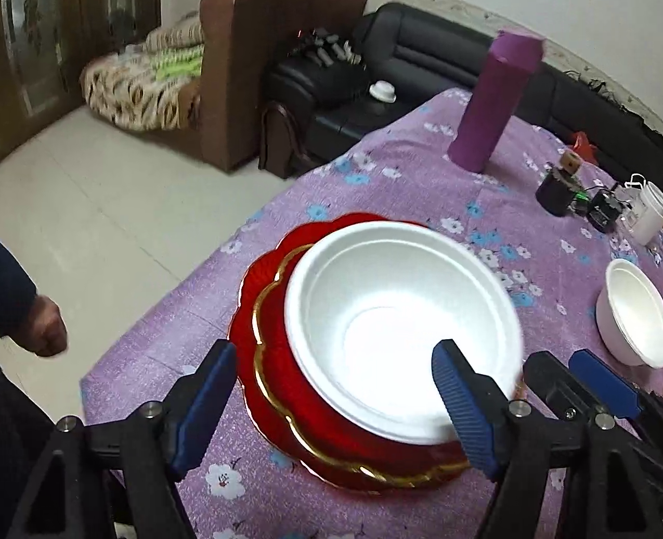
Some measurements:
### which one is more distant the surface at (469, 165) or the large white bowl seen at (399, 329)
the surface at (469, 165)

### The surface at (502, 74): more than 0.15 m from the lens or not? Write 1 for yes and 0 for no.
1

